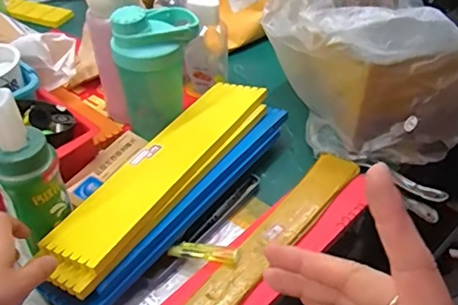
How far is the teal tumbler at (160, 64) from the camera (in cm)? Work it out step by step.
Opposite edges: (149, 8), (149, 140)
True span ≈ 16.9 cm
Span in pixels = 140 − 8 = 132 px
Focal length ≈ 490 px
Distance = focal length × true span ÷ span in pixels = 490 × 16.9 ÷ 132 = 62.7 cm
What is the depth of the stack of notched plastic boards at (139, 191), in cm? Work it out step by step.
Opposite edges: (52, 284), (251, 86)
True span ≈ 32.2 cm
Span in pixels = √((251 − 52)² + (284 − 86)²) = 281 px
Distance = focal length × true span ÷ span in pixels = 490 × 32.2 ÷ 281 = 56.1 cm
